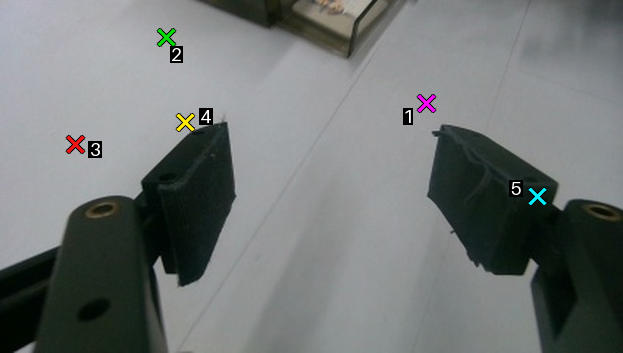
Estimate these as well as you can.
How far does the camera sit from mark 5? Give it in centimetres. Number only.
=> 7.2
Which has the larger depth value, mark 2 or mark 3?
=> mark 2
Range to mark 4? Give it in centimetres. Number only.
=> 20.5
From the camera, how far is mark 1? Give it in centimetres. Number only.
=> 21.7
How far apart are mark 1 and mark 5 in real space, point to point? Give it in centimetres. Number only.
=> 15.7
